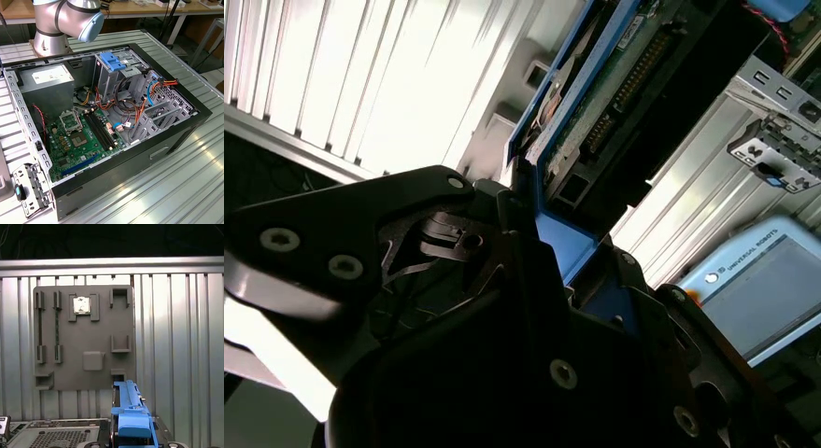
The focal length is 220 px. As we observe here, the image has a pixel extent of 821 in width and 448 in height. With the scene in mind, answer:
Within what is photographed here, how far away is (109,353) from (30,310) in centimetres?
19.2

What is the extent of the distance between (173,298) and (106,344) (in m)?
0.175

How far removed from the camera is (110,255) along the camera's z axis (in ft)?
4.389

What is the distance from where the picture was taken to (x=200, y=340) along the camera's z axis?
0.474m

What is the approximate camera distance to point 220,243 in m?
1.343

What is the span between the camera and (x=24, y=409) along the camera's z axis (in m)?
0.470

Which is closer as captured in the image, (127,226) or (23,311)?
(23,311)

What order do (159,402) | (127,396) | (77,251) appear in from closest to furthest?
(127,396) < (159,402) < (77,251)

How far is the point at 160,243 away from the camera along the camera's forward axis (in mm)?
1342

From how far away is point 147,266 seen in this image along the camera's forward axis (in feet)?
1.579

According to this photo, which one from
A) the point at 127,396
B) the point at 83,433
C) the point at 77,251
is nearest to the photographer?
the point at 127,396

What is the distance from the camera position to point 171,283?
481 millimetres

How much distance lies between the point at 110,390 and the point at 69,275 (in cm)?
26.1

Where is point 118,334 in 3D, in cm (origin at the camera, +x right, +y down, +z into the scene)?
(1.4, -0.3, 46.6)

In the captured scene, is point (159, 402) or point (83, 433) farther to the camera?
point (159, 402)

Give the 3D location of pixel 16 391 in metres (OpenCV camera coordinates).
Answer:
(-0.204, 0.118, 0.472)

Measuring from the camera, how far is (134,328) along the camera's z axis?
47.7cm

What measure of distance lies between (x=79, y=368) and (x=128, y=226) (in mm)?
1148

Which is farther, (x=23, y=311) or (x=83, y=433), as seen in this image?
(x=23, y=311)

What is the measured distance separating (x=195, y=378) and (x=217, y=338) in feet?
0.330

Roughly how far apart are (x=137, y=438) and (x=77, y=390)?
0.367m

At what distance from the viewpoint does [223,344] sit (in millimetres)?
475

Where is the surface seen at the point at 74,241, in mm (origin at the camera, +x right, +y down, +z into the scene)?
(-223, -561, 1338)
